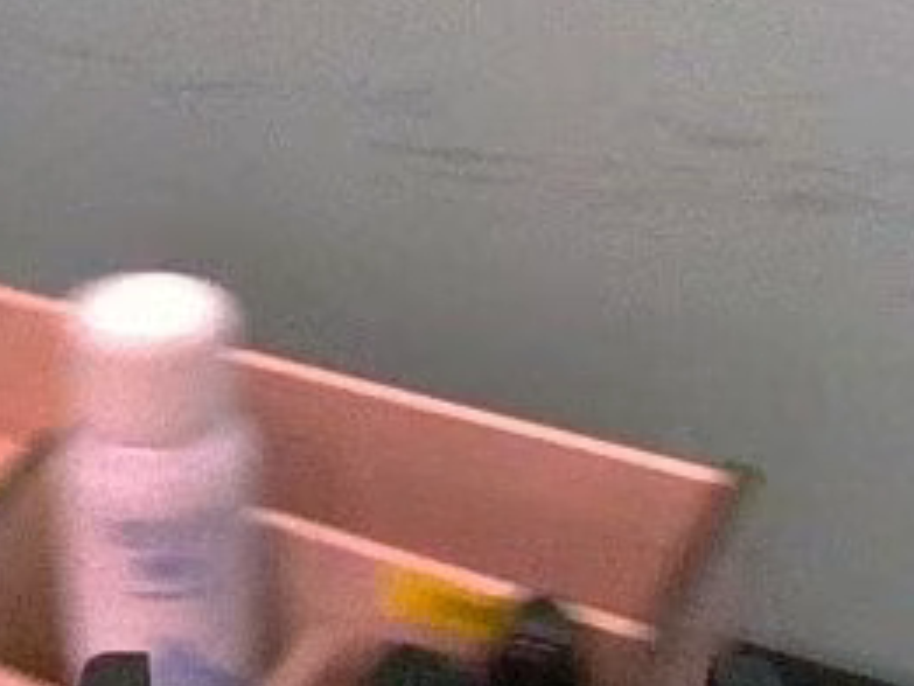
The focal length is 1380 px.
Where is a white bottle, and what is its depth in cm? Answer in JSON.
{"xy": [159, 558], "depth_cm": 29.7}
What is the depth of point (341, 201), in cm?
50.9
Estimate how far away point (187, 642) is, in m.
0.308
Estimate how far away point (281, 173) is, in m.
0.516
